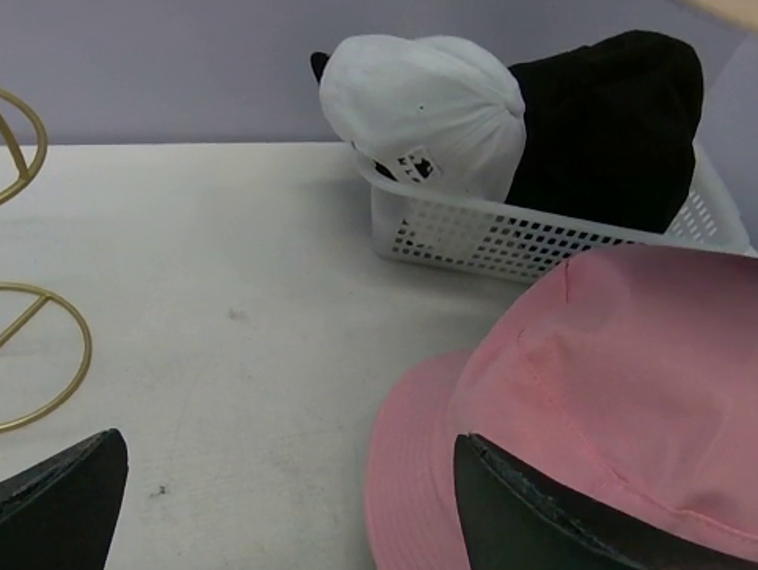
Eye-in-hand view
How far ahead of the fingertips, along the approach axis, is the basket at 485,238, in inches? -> About 14 inches.
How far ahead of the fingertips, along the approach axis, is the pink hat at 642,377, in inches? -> About 2 inches.
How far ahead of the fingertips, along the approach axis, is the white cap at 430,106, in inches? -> About 14 inches.
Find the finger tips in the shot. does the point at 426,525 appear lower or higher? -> In the shot, the point at 426,525 appears lower than the finger tips.
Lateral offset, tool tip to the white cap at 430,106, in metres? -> Roughly 0.09 metres right.
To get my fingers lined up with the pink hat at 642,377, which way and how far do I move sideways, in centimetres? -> Estimate: 12 centimetres right.
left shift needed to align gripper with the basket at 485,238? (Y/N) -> N
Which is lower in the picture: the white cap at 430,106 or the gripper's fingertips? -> The gripper's fingertips are lower in the picture.
